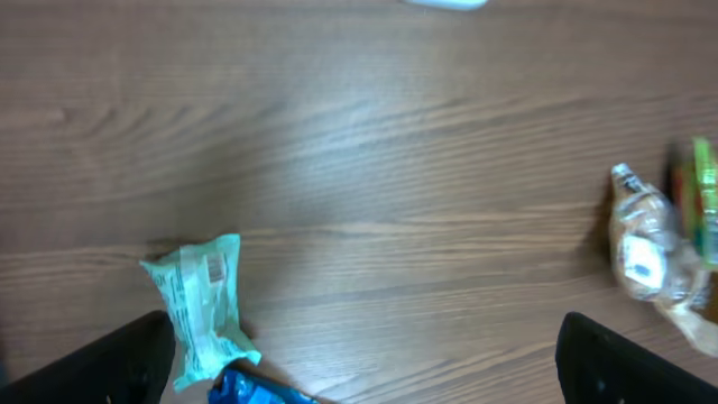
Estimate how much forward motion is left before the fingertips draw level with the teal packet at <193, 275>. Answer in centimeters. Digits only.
18.3
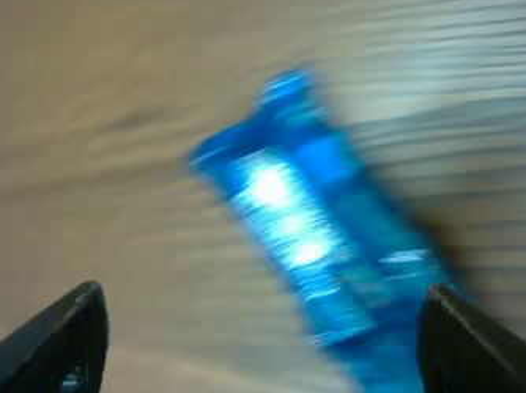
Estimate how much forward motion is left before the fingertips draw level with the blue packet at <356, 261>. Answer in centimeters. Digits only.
8.6
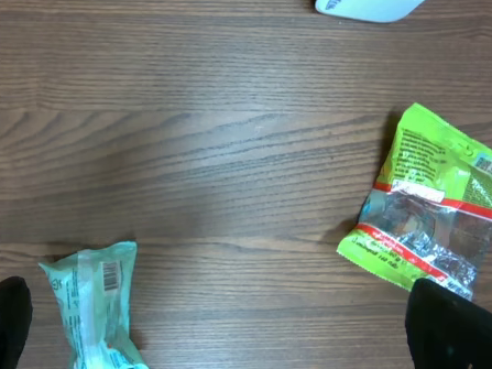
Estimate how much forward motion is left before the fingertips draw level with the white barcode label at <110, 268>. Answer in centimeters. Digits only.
17.6
